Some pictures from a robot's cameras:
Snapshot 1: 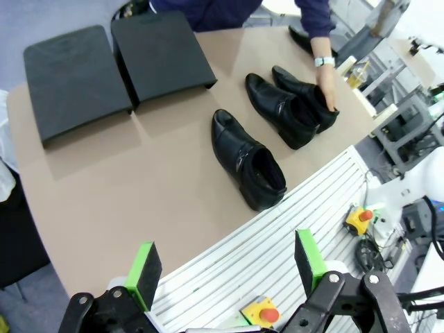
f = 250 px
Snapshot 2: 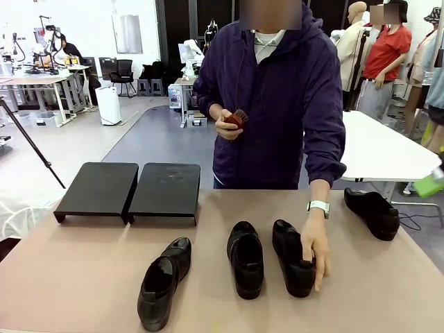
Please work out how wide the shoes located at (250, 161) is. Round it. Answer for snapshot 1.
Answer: roughly 11 cm
